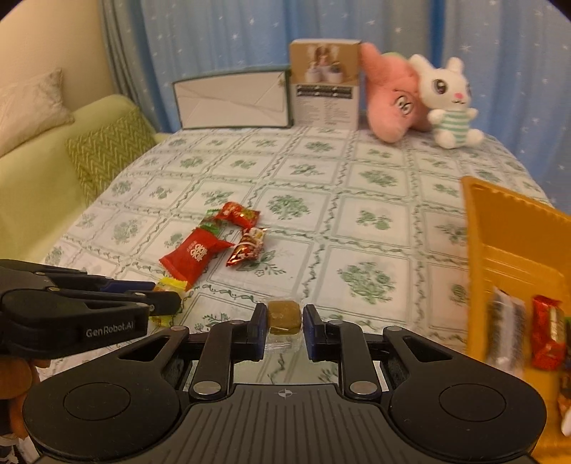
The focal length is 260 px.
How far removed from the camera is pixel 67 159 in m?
0.87

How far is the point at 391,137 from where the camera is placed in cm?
41.3

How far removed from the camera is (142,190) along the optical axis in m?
0.39

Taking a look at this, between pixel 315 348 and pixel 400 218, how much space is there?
0.24m

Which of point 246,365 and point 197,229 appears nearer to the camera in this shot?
point 246,365

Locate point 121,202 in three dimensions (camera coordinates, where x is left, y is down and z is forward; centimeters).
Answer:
(26.2, -7.2, 36.9)

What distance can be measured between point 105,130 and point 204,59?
0.55m

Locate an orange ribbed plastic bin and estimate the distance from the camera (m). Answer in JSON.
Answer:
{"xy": [506, 243], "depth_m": 0.228}

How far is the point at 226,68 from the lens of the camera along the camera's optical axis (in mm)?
837

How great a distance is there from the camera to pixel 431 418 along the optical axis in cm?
4.2

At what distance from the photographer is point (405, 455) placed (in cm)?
3.4

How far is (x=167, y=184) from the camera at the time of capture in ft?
1.28

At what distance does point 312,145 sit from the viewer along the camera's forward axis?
44.1 centimetres

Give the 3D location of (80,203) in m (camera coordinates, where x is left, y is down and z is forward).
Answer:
(0.973, -0.208, 0.997)

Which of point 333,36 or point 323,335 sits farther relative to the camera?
point 333,36

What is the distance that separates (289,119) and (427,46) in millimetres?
417

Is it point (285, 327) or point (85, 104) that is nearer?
point (285, 327)

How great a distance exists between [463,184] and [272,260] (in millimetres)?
212
